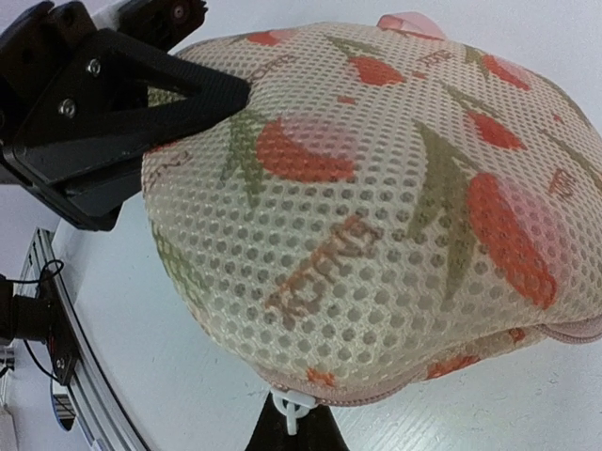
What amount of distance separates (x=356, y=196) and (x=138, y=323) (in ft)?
0.971

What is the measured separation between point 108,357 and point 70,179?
0.931 ft

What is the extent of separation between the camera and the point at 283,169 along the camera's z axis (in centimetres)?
7.2

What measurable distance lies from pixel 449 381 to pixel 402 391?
2.7cm

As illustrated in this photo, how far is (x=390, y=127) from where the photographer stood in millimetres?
77

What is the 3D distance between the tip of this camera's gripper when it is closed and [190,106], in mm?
95

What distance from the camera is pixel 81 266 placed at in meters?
0.383

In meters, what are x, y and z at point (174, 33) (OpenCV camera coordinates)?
(-0.069, -0.112, 0.155)

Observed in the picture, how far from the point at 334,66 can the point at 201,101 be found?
0.148 ft

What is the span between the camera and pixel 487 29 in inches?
7.44

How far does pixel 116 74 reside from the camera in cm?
10.6

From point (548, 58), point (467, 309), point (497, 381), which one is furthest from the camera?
point (548, 58)

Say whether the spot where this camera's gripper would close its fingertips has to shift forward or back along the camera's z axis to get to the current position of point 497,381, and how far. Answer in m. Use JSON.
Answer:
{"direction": "forward", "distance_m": 0.042}

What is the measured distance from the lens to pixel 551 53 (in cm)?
15.9

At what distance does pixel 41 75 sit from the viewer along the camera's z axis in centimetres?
8.6

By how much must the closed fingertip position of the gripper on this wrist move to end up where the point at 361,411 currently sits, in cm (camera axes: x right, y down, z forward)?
(3.9, 5.7, 7.2)

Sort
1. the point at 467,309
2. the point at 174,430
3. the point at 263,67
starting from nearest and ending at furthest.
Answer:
1. the point at 467,309
2. the point at 263,67
3. the point at 174,430

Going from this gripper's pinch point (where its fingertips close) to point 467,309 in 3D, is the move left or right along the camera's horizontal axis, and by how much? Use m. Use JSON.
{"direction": "right", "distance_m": 0.032}

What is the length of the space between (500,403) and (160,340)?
0.881 feet

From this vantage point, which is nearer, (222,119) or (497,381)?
(222,119)

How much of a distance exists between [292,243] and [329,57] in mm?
75

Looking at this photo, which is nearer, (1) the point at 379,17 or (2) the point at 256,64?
(2) the point at 256,64

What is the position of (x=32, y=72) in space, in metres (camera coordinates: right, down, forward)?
(-0.097, -0.057, 0.082)

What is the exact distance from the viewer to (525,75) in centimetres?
9.8

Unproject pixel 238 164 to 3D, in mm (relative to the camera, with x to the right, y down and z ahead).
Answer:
(-14, -15, 77)

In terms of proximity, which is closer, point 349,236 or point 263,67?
point 349,236

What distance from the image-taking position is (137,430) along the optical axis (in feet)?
0.826
